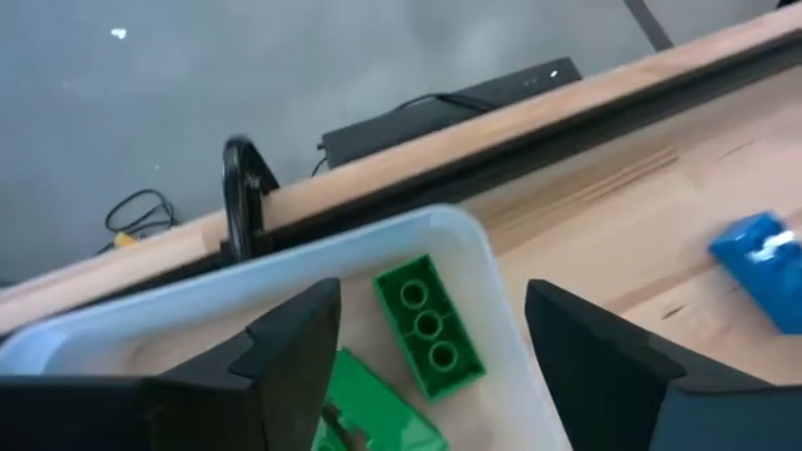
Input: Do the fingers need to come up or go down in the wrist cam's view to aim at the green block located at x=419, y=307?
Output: down
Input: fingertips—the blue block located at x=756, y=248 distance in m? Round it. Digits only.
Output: 0.22
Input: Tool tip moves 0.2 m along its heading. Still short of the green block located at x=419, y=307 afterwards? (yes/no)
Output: No.
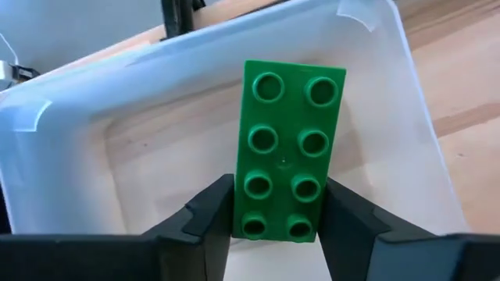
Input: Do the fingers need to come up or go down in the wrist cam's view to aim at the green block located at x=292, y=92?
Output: up
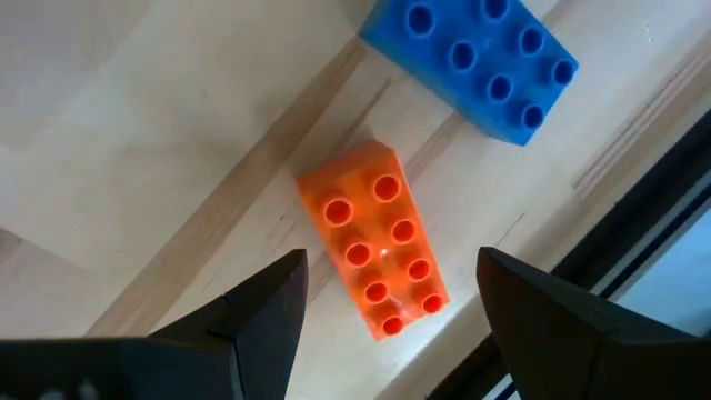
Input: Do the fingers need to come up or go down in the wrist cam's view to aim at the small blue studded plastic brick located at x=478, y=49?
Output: up
